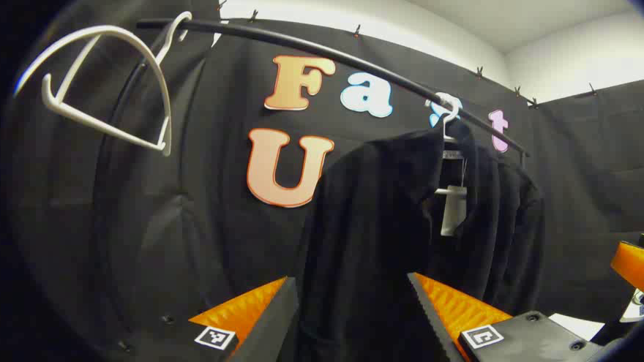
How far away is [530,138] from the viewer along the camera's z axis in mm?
833

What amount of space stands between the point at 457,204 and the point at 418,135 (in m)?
0.151

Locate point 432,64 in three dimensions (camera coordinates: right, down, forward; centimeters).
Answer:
(57.3, -70.9, 100.3)

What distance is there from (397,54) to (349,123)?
53.7 centimetres

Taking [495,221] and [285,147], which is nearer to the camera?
[495,221]

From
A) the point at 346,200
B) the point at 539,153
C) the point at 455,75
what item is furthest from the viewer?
the point at 455,75

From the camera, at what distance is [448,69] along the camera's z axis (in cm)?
100.1

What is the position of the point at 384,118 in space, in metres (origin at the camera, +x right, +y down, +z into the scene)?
(0.269, -0.310, 0.964)

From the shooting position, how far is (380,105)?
964 mm

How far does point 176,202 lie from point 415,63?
132.9 cm

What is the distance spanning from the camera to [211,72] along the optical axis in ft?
2.973

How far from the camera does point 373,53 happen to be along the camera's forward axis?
0.980 metres

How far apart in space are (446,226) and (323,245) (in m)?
0.225

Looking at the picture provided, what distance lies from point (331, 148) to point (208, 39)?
889 mm

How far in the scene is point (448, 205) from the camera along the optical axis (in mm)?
357

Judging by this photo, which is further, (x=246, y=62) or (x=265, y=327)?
(x=246, y=62)

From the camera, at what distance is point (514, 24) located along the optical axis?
119.4 centimetres

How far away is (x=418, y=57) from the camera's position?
3.294 ft

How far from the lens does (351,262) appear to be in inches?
15.95

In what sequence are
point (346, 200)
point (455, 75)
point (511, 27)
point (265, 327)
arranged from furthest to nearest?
1. point (511, 27)
2. point (455, 75)
3. point (346, 200)
4. point (265, 327)

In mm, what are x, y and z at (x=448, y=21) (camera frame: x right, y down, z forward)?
(1108, -1689, 1444)

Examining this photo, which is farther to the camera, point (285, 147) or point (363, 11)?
point (363, 11)

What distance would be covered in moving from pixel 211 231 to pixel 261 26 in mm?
1158
